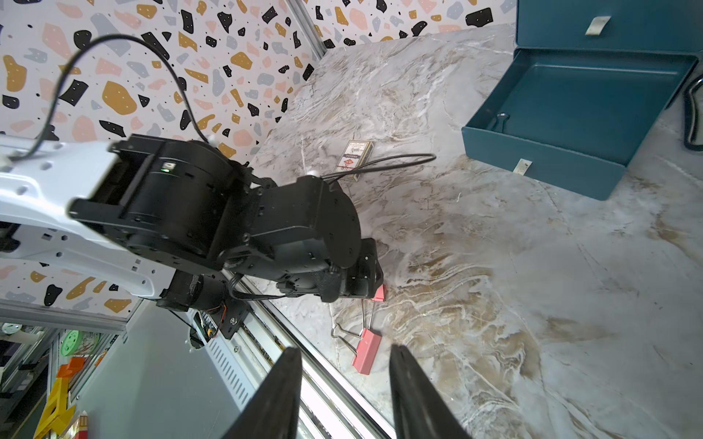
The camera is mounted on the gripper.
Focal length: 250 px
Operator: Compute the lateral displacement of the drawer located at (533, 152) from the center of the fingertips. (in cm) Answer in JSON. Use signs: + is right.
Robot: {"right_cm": 23.7}
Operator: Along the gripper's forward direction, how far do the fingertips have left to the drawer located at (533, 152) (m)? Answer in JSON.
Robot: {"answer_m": 0.257}
